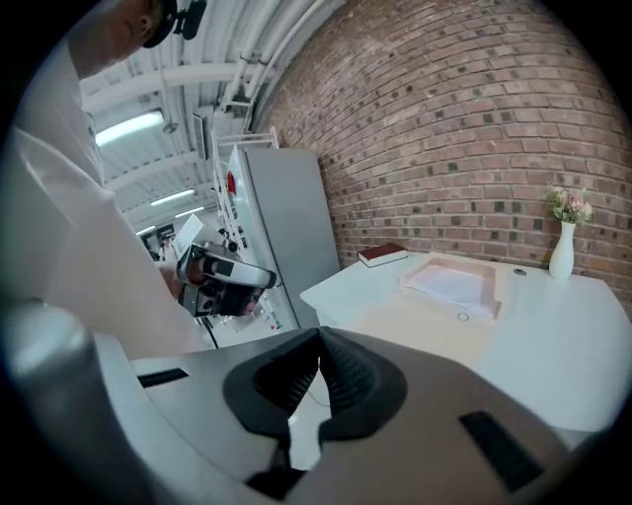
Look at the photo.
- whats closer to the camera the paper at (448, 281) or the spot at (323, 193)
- The paper at (448, 281) is nearer.
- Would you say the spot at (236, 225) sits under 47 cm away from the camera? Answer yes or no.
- No.
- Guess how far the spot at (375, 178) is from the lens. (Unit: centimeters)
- The spot at (375, 178) sits about 80.9 cm away.
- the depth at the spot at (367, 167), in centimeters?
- Close to 81.9 cm.
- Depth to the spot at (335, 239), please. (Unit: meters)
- It's about 1.298 m away.
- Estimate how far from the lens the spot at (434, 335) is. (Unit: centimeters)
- It's roughly 28.7 cm from the lens.
